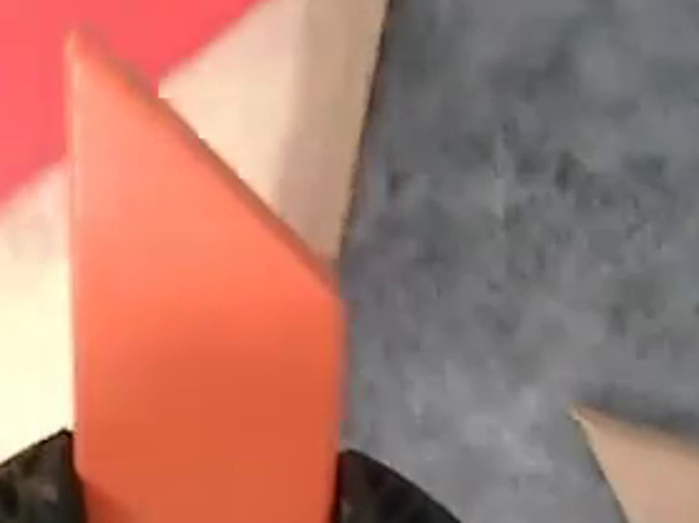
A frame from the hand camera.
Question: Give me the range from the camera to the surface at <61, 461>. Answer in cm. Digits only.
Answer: 11.6

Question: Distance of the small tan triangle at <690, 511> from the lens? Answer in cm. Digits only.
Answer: 18.0

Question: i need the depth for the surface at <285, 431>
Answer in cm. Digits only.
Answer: 11.8

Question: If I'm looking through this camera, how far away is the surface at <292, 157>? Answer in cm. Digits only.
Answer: 16.5

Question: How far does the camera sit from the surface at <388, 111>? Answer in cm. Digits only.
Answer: 16.9

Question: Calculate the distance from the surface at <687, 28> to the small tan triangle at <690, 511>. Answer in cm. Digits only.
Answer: 7.1

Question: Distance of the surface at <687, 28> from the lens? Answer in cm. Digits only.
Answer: 17.2

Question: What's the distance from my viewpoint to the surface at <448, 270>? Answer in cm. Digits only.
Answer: 17.6

